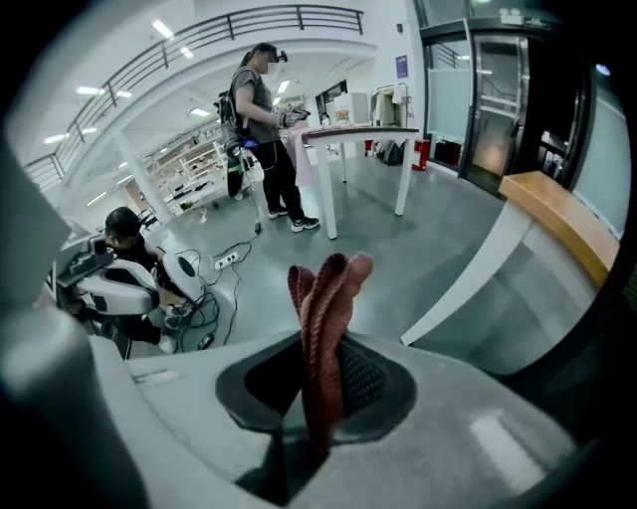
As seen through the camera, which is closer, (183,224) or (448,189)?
(448,189)

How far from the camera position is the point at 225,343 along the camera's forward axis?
0.722 metres

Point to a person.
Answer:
(261, 110)

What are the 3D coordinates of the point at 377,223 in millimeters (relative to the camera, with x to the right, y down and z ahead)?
(501, -299, 1241)

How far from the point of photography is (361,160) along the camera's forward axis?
270.9 centimetres

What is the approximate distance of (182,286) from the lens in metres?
0.777

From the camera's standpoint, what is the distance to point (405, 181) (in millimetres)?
1036

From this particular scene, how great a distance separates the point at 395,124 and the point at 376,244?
2.684 meters

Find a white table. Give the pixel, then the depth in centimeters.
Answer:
(360, 132), 67.5 centimeters

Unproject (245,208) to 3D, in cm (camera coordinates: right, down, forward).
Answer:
(-103.6, -68.9, 192.1)

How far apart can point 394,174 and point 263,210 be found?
1.987 m

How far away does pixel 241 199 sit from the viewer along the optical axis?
2.206 metres

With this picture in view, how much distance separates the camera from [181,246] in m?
1.578

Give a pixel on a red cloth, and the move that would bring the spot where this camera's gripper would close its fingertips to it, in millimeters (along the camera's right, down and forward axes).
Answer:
(325, 309), offset (11, -22, -19)

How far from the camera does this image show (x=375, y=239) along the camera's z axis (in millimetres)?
1113

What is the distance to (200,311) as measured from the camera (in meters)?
0.886

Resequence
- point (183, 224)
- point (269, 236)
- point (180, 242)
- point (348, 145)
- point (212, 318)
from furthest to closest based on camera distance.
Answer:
point (348, 145), point (183, 224), point (180, 242), point (269, 236), point (212, 318)

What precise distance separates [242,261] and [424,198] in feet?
6.466

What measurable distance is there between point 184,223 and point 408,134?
3.280m

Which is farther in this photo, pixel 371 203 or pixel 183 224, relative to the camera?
pixel 183 224

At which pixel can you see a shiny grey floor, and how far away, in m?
(398,259), 0.945 m
